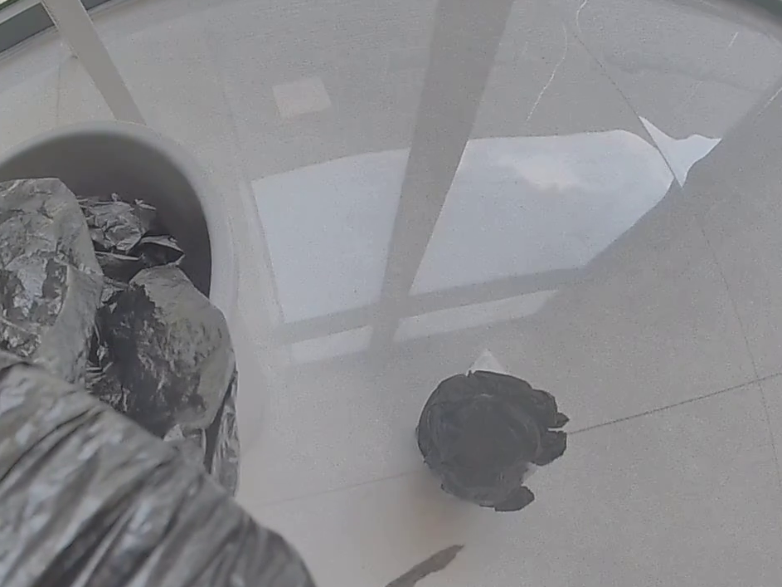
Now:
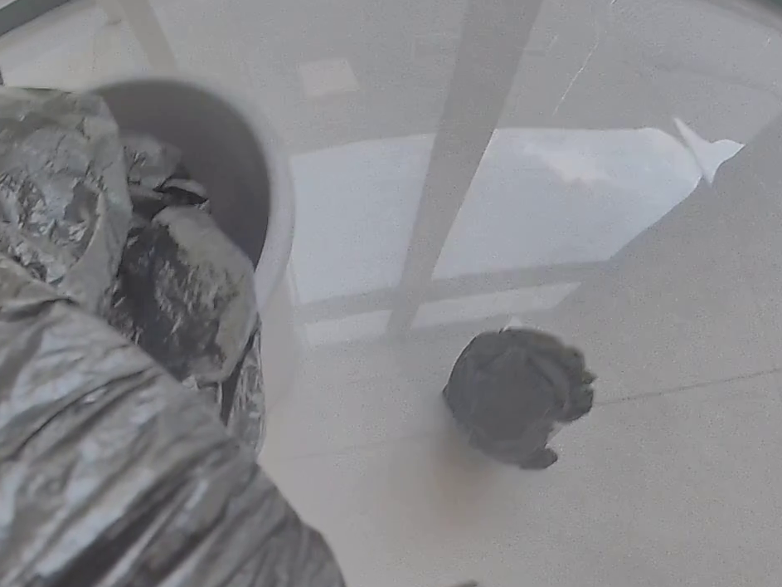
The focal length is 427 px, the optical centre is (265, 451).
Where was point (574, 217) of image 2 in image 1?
[551, 225]
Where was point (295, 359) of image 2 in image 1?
[278, 384]
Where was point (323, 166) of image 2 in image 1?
[298, 186]
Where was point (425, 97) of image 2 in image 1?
[397, 111]
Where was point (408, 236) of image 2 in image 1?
[385, 253]
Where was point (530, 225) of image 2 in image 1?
[507, 235]
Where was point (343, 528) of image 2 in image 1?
[334, 550]
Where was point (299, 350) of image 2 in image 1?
[281, 375]
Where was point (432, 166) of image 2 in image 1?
[406, 181]
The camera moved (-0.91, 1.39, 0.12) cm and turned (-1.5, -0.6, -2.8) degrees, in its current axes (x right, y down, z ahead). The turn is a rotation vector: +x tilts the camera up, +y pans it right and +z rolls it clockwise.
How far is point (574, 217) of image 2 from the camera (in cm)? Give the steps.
Match in image 1: (551, 225)
Lens distortion: too large to triangulate
Depth ~ 36.8 cm
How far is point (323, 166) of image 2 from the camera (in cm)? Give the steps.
Match in image 1: (298, 186)
Lens distortion: too large to triangulate
Depth ~ 42.0 cm
